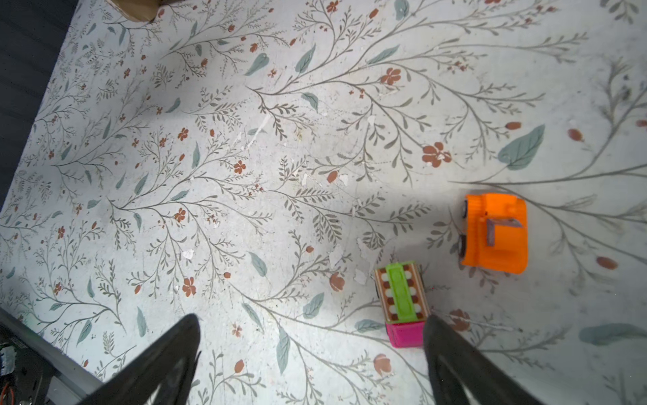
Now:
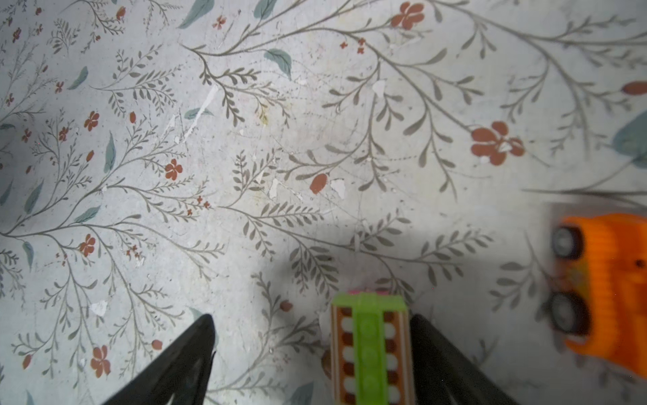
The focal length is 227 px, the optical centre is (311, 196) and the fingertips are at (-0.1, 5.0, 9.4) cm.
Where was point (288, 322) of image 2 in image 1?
[310, 258]
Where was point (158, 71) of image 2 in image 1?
[230, 103]
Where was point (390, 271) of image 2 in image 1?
[372, 228]
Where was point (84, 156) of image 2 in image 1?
[178, 157]
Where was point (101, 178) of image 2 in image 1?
[190, 172]
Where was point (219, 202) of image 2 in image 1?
[269, 187]
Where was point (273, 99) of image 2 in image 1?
[306, 124]
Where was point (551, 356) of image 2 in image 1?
[457, 272]
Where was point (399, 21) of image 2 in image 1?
[385, 79]
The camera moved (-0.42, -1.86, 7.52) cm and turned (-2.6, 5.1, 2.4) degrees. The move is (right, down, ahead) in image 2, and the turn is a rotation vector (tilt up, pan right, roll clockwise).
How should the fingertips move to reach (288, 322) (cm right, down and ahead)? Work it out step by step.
Same point in image 1: (310, 258)
Lens distortion: small
Without the rotation = (310, 258) rotated by (2.6, -5.1, -2.4) degrees = (292, 248)
Shift in y = 248 - 322 = -74 px
Pixels from centre = 248 - 196 = 52 px
Depth = (focal length · move down - pixels from centre · move ahead) / shift = (227 · (-1.86) - 52 · 7.52) / (-74) = (-422.22 - 391.04) / (-74) = -813.26 / (-74) = 11.0 cm
Right of the camera ≈ -1.1 cm
Down from the camera ≈ 5.7 cm
From the fingertips = (right, down, depth) - fingertips = (-1.1, 5.7, 11.0) - (-0.1, 5.0, 9.4) = (-1.0, 0.7, 1.6) cm
Would closing now pinch that exact spot? maybe
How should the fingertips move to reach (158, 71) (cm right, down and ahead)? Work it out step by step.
Same point in image 1: (230, 103)
Lens distortion: small
Without the rotation = (230, 103) rotated by (2.6, -5.1, -2.4) degrees = (200, 91)
Shift in x = 200 - 158 = 42 px
Pixels from centre = 200 - 311 = -111 px
Depth = (focal length · move right - pixels from centre · move ahead) / shift = (227 · (-0.42) - (-111) · 7.52) / 42 = (-95.34 - (-834.72)) / 42 = 739.38 / 42 = 17.6 cm
Right of the camera ≈ -11.9 cm
Down from the camera ≈ -9.1 cm
From the fingertips = (right, down, depth) - fingertips = (-11.9, -9.1, 17.6) - (-0.1, 5.0, 9.4) = (-11.8, -14.1, 8.2) cm
Would closing now pinch that exact spot? no
